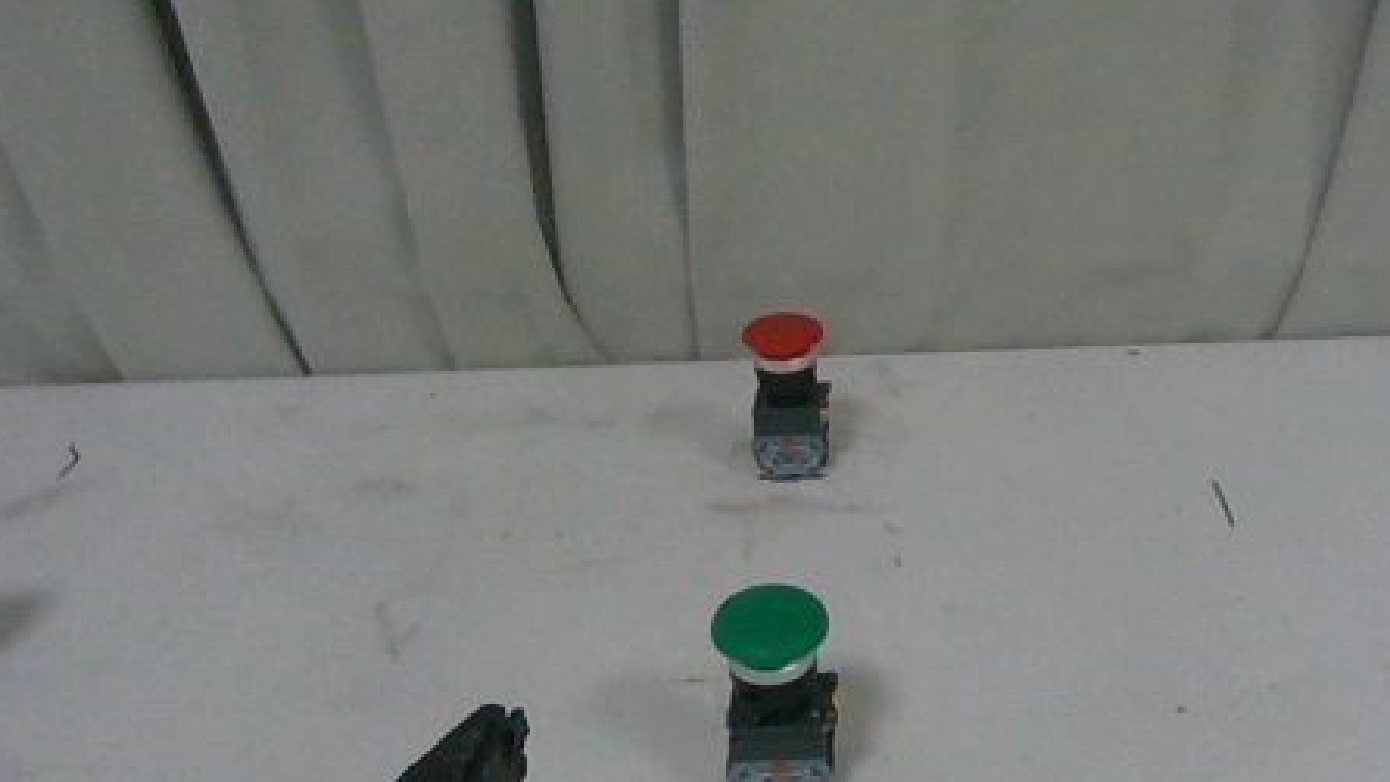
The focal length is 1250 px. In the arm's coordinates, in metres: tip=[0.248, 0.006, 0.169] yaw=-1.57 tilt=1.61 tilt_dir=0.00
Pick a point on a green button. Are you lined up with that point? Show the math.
Green button: pixel (777, 702)
Spot straight below the gripper: below the image
Offset right in the image: about -0.047 m
Offset up in the image: about 0.235 m
Image right, in the arm's axes = (cos(yaw), sin(yaw)) = (cos(-1.57), sin(-1.57)) = (0.001, -1.000)
Image up, in the arm's axes = (-sin(yaw), cos(yaw)) = (1.000, 0.001)
Move = offset right * image right + offset up * image up = -0.047 * (0.001, -1.000) + 0.235 * (1.000, 0.001) = (0.235, 0.047) m
Target = tip + move = (0.248, 0.006) + (0.235, 0.047) = (0.483, 0.053) m
Distance to move = sqrt(0.235^2 + 0.047^2) = 0.240 m
Lined up (within 0.02 m)? 0.240 >= 0.02, so no
